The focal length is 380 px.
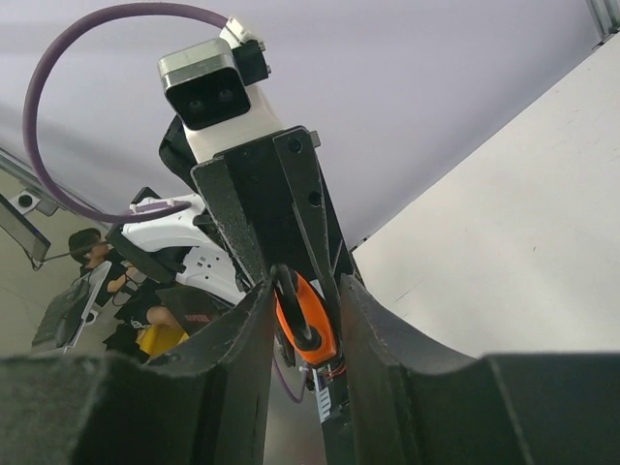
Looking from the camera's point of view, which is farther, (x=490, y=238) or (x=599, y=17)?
(x=599, y=17)

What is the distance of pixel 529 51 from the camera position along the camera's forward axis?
29.94 inches

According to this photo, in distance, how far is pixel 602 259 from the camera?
18.69 inches

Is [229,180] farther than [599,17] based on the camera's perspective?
No

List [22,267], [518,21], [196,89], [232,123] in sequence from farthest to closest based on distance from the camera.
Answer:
[22,267]
[518,21]
[232,123]
[196,89]

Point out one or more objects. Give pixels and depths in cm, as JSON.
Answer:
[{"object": "black shackle", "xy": [298, 308], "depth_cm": 15.8}]

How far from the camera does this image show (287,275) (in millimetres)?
155

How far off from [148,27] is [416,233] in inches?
24.02

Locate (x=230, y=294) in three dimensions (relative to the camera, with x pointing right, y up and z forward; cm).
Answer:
(-12.5, -8.9, 58.3)

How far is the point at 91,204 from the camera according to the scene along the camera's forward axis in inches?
31.47

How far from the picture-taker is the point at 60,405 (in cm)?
3.1

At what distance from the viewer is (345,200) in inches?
35.11

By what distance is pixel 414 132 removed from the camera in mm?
822

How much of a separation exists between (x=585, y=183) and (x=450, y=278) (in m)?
0.24

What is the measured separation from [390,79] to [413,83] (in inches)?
1.93

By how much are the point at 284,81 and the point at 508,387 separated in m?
0.77

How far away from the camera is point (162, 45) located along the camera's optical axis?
653mm

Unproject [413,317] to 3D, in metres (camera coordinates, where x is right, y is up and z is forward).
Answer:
(0.171, -0.134, 0.633)
